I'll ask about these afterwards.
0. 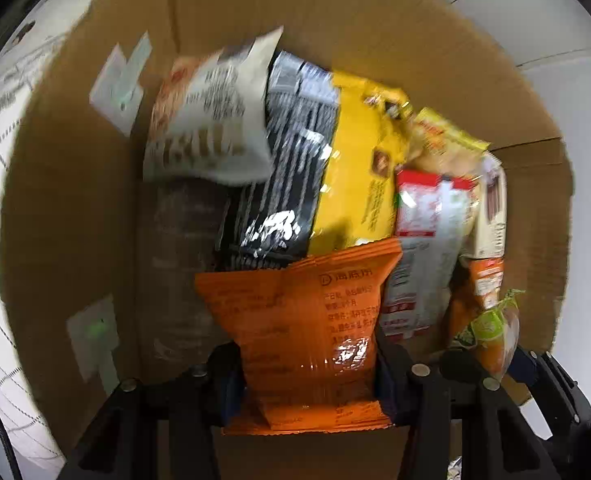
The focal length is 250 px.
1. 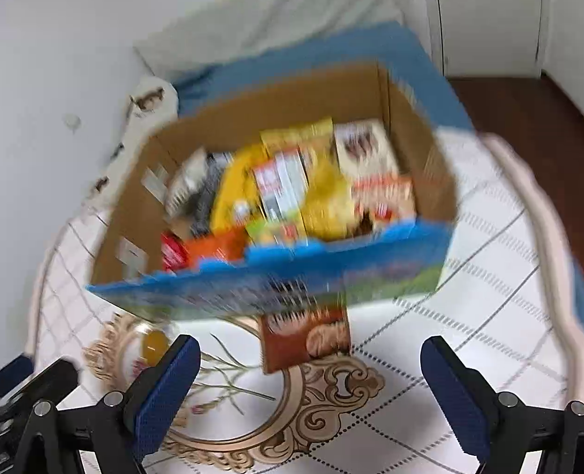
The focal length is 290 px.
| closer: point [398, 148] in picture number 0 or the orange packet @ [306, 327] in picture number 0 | the orange packet @ [306, 327] in picture number 0 |
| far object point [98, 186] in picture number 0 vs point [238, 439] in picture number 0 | point [238, 439] in picture number 0 |
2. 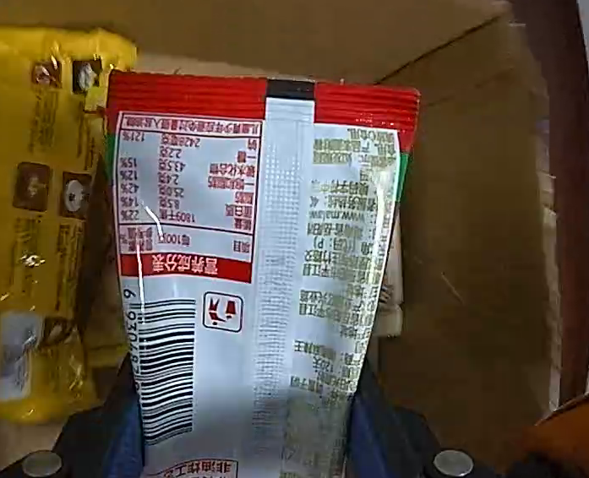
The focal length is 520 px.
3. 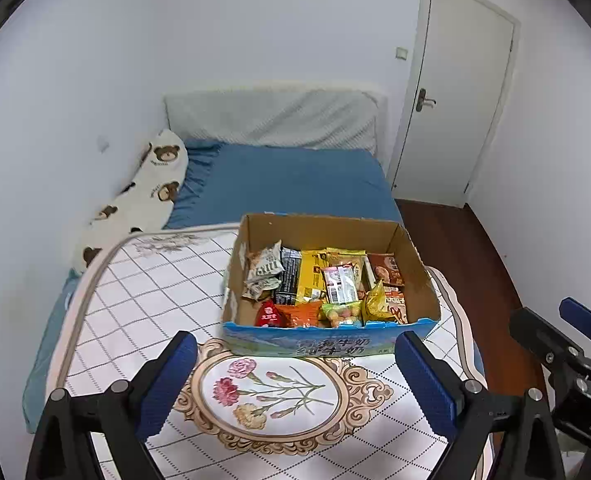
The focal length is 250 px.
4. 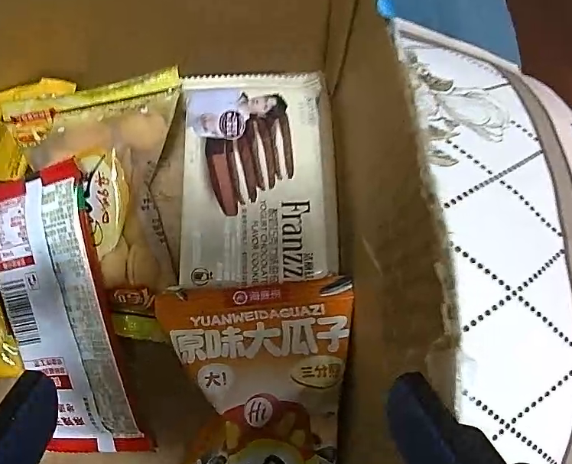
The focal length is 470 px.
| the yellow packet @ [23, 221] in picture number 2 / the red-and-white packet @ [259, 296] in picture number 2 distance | 11.4 centimeters |
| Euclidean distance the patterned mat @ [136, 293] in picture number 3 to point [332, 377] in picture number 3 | 37.6 centimeters |
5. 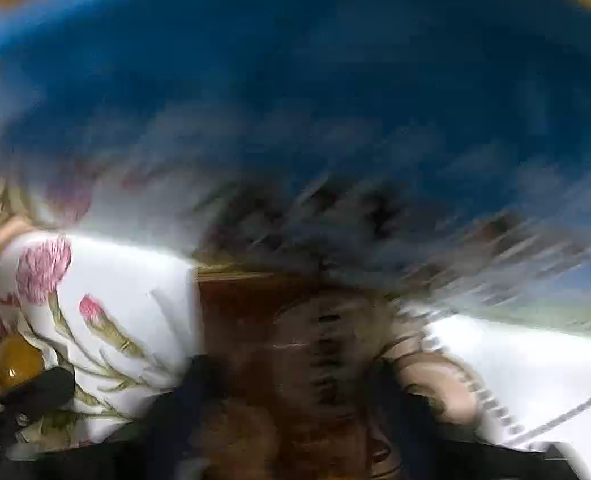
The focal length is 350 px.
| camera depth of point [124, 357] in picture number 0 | 10.0 centimeters |
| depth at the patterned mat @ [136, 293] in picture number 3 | 39.2 centimeters |
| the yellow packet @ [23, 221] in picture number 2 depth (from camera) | 16.9 centimeters |
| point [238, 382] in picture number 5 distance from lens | 10.5 centimeters |
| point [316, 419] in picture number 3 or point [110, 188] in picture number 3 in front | point [316, 419] in picture number 3 |
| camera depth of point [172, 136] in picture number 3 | 134.2 centimeters |
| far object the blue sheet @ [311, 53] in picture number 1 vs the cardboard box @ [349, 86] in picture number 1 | the blue sheet |
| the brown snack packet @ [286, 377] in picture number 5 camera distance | 10.3 centimeters |
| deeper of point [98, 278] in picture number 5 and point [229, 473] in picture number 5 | point [98, 278] in picture number 5 |
